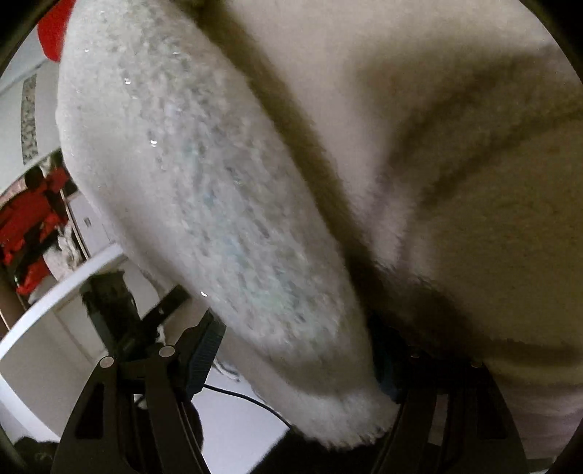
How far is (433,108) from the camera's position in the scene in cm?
3.7

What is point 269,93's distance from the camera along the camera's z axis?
0.064m

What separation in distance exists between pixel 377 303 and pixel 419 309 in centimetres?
1.9

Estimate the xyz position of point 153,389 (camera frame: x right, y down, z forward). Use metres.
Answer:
(-0.046, 0.050, 0.056)

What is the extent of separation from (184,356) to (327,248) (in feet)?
0.230

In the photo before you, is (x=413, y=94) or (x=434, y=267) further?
(x=434, y=267)

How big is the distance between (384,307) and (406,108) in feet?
0.251

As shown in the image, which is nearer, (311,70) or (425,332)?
(311,70)

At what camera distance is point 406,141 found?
47 mm

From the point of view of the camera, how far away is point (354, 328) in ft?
0.264

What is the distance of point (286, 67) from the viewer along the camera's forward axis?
54 mm

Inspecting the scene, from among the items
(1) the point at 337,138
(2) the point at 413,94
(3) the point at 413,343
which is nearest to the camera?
(2) the point at 413,94

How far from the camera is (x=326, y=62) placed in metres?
0.046

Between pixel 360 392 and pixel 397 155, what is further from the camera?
pixel 360 392

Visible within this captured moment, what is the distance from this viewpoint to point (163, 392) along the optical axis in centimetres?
5.6

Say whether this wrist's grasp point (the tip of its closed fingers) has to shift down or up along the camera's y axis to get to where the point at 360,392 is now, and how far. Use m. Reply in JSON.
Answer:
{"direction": "down", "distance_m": 0.033}

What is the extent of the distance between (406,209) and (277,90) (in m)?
0.055

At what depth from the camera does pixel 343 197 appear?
7.1cm

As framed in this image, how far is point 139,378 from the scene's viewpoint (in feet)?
0.210

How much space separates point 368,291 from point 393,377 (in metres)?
0.037

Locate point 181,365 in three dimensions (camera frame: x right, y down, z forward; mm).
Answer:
(-41, 47, 73)

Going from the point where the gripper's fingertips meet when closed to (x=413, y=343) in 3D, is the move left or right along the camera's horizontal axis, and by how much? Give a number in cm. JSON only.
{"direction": "right", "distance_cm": 5.8}

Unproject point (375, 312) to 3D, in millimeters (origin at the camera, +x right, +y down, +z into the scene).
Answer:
(41, 30, 93)

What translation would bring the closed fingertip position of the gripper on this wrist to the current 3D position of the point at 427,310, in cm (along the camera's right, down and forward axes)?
(5.3, -1.2, -5.8)

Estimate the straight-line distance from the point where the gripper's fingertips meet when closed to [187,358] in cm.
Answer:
6.7

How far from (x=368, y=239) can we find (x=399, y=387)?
0.187 feet

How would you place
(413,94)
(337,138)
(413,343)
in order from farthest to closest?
(413,343), (337,138), (413,94)
